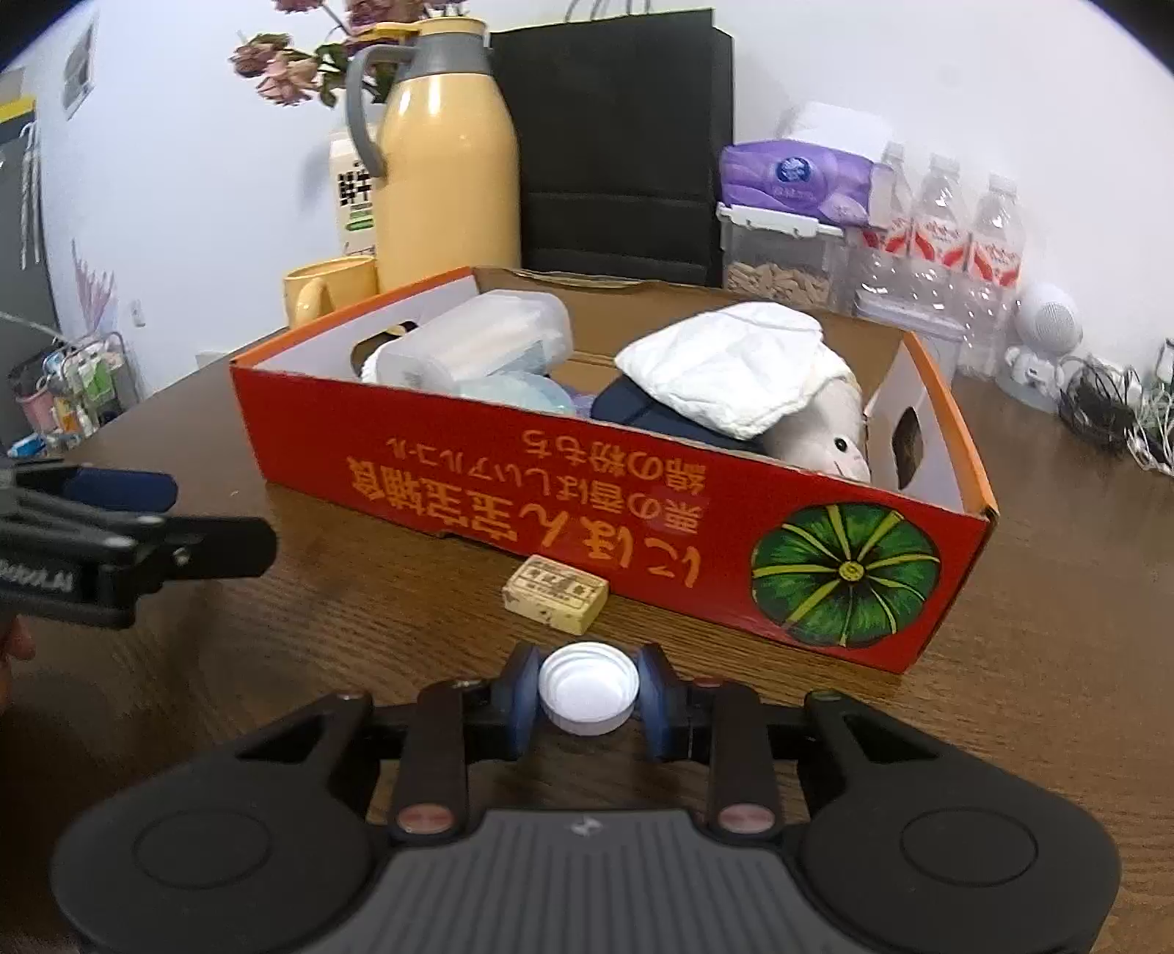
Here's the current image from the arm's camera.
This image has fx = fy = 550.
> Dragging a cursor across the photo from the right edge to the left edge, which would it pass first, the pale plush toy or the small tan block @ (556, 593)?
the pale plush toy
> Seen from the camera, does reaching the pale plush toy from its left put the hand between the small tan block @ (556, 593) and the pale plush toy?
yes
